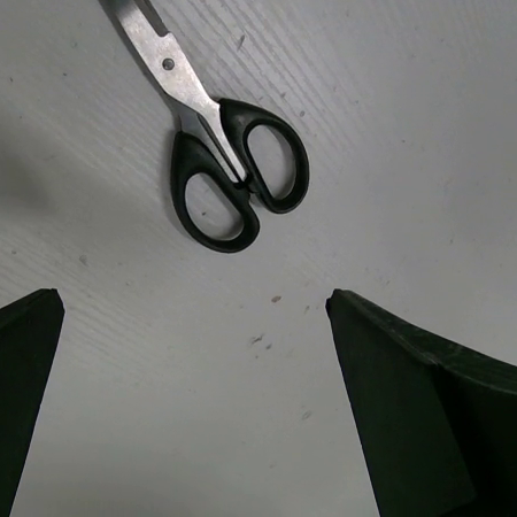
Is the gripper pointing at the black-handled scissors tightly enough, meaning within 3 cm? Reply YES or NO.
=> YES.
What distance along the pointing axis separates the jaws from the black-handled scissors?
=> Only counting the approach direction, the black-handled scissors is forward of the fingertip plane by 7 cm.
